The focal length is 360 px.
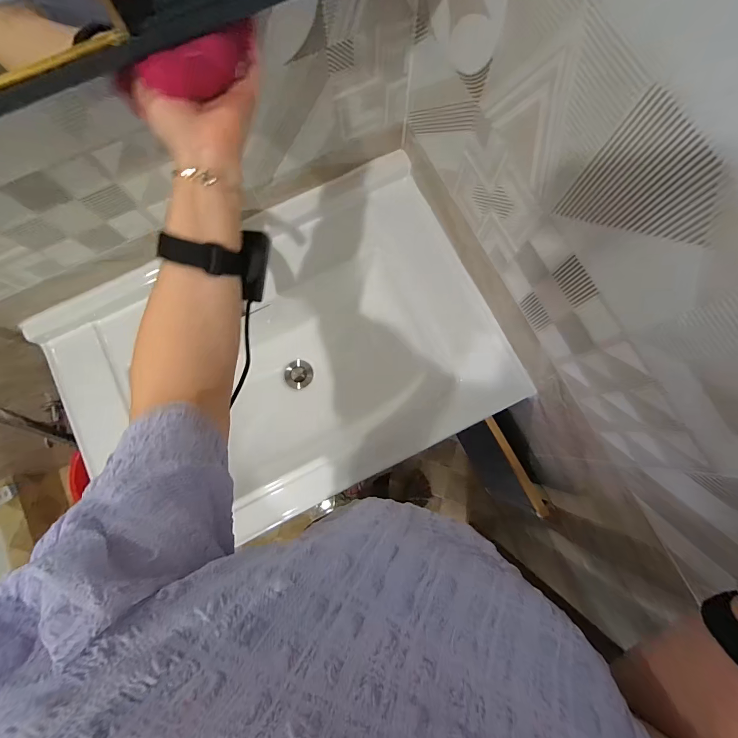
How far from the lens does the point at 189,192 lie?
297 millimetres

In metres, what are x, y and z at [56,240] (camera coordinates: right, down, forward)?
(-0.420, -0.173, 0.490)

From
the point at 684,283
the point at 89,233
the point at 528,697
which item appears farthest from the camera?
the point at 89,233

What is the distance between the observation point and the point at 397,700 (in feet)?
0.56

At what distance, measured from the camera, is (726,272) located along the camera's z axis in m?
0.25

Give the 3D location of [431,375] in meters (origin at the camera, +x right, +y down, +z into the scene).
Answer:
(0.111, 0.012, 0.645)

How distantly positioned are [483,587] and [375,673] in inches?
3.98

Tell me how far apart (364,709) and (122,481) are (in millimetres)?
174

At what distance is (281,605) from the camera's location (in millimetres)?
192

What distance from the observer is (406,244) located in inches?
25.69

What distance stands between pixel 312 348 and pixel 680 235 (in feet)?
2.07

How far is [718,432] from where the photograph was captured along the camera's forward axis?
317mm

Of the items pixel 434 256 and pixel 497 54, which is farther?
pixel 434 256

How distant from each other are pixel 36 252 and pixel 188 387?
39.0cm

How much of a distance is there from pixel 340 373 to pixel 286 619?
0.53 metres

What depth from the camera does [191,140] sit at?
0.29 metres

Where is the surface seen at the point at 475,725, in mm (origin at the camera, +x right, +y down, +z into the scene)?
(51, 170, 173)

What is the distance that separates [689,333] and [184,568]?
1.319 feet

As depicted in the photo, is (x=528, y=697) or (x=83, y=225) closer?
(x=528, y=697)

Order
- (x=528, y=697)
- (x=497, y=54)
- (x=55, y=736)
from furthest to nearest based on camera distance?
1. (x=497, y=54)
2. (x=528, y=697)
3. (x=55, y=736)

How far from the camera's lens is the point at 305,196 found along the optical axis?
62.9 centimetres

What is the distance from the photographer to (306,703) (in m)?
0.16
